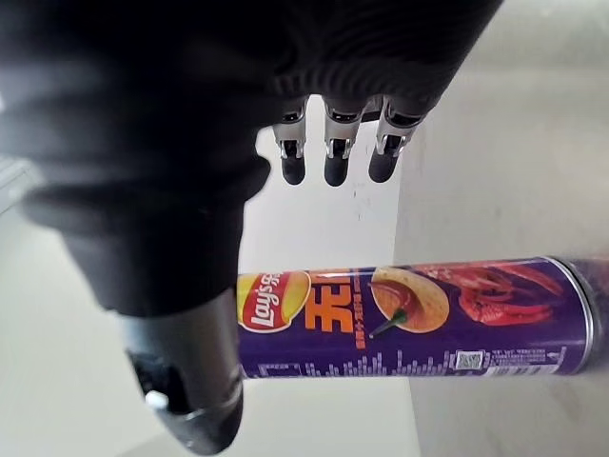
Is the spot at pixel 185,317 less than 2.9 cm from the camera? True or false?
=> False
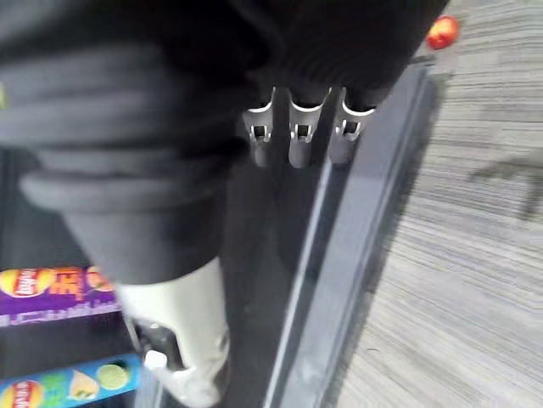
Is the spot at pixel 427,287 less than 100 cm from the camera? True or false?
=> True
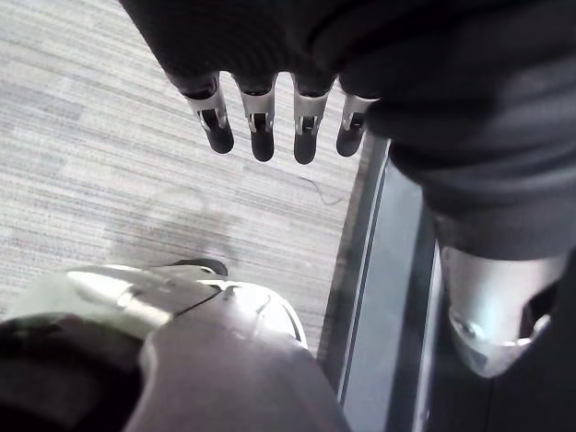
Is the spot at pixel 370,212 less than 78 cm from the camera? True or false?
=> True
